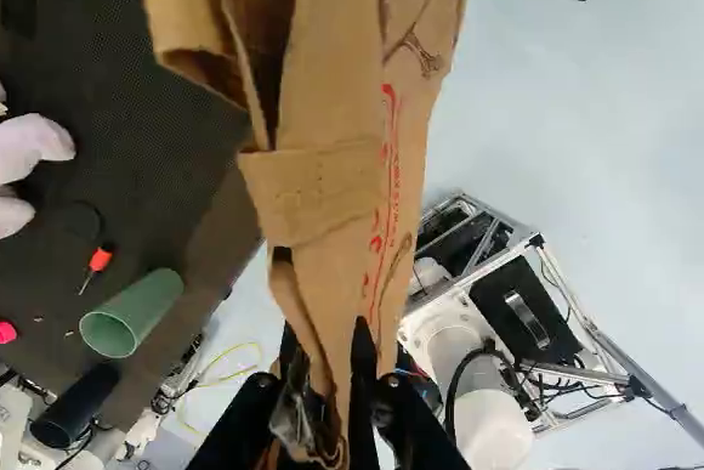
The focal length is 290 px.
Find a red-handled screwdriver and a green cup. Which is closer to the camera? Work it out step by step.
Red-handled screwdriver: pixel (101, 259), depth ~ 56.7 cm
Green cup: pixel (149, 295), depth ~ 50.2 cm
Comparison: 50.2 < 56.7
Closer: green cup
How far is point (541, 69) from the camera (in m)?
0.902
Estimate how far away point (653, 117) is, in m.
0.909
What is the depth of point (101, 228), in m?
0.562
